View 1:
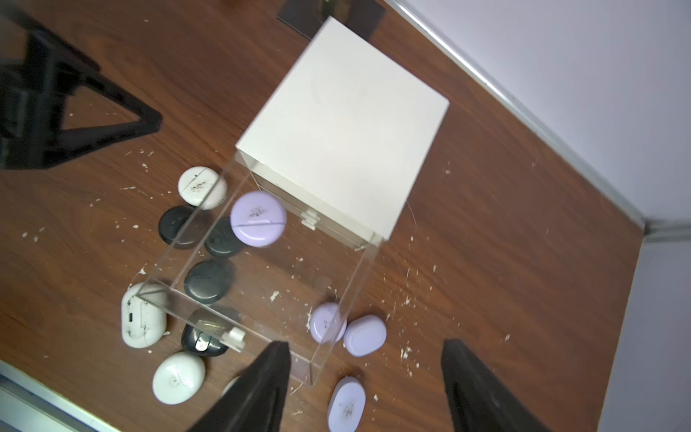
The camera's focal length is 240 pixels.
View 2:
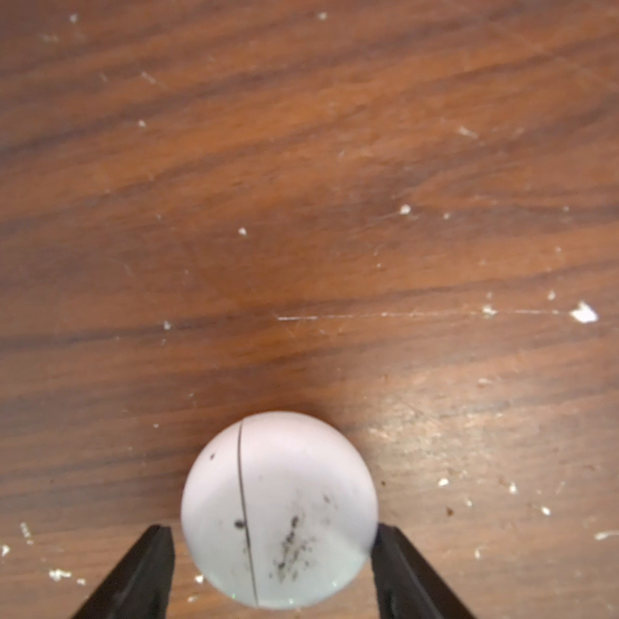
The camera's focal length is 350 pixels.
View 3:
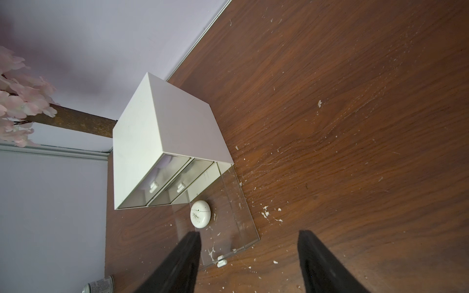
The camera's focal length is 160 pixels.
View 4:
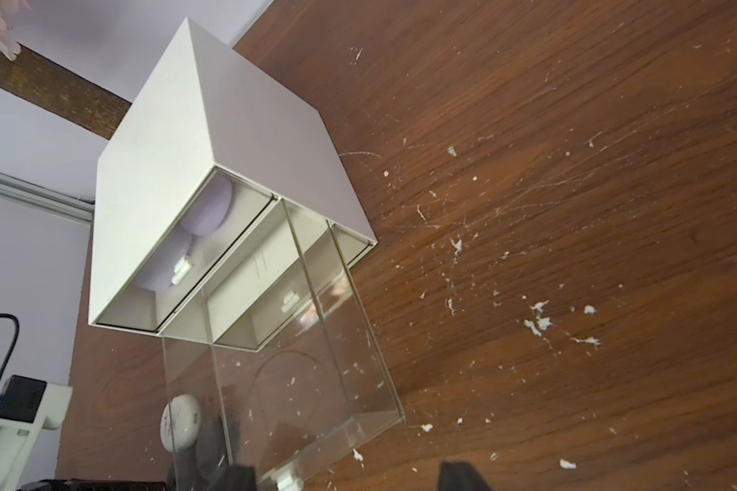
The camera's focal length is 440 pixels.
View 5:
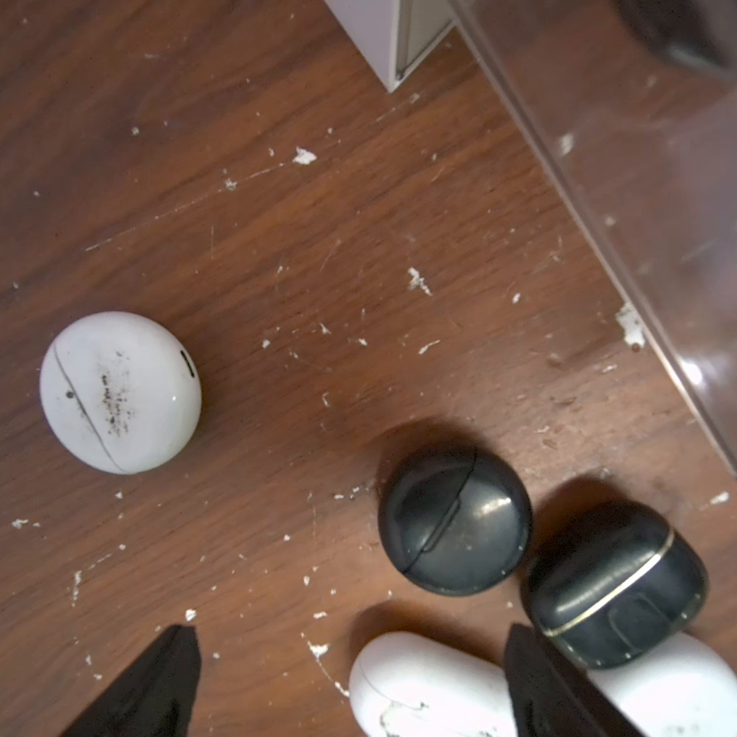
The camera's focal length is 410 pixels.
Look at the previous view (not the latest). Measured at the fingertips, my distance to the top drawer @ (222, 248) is 22 cm.
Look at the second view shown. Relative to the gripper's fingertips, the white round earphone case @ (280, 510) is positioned 0 cm right, 2 cm up and 1 cm back.
